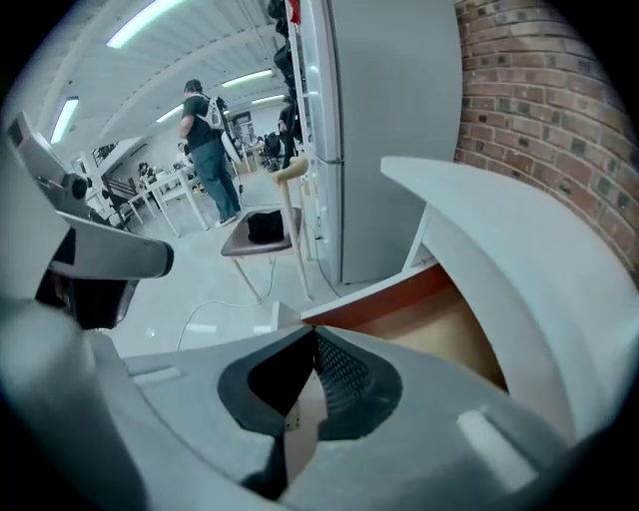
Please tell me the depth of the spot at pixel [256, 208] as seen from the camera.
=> about 2.000 metres
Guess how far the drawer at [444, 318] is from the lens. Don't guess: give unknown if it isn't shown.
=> about 0.204 metres
